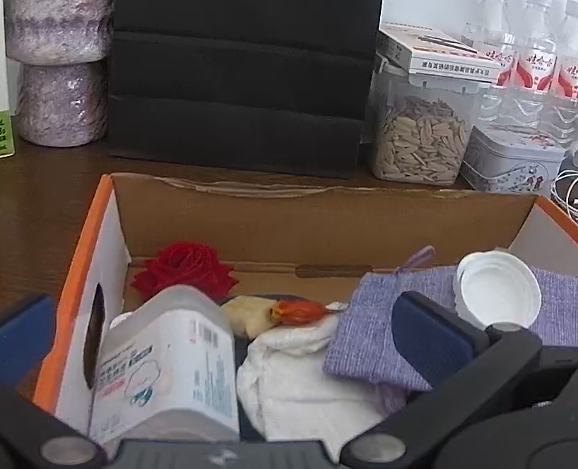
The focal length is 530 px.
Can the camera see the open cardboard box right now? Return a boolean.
true
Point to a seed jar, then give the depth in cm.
(422, 133), 51.8 centimetres
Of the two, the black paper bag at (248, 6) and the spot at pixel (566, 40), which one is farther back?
The spot at pixel (566, 40) is farther.
